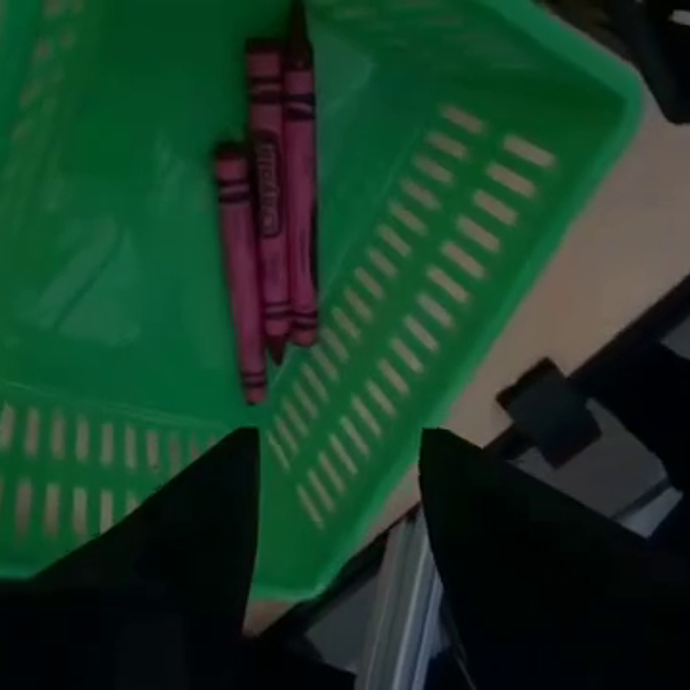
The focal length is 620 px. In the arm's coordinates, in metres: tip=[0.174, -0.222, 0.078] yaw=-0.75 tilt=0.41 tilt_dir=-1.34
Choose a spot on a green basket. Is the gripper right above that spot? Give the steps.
Green basket: pixel (150, 328)
Spot straight below the gripper: (230, 275)
Offset right in the picture ≈ -0.023 m
Offset up in the picture ≈ -0.018 m
Picture right, in the arm's axes = (cos(yaw), sin(yaw)) = (cos(-0.75), sin(-0.75)) = (0.732, -0.682)
Picture up, in the arm's axes = (-sin(yaw), cos(yaw)) = (0.682, 0.732)
Move = offset right × picture right + offset up × picture up = -0.023 × (0.732, -0.682) + (-0.018) × (0.682, 0.732) = (-0.029, 0.003) m
New position = tip + move = (0.174, -0.222) + (-0.029, 0.003) = (0.145, -0.219) m
Length of the move = √((-0.029)² + 0.003²) = 0.029 m
Lined up (within 0.02 m)? 0.029 ≥ 0.02, so no
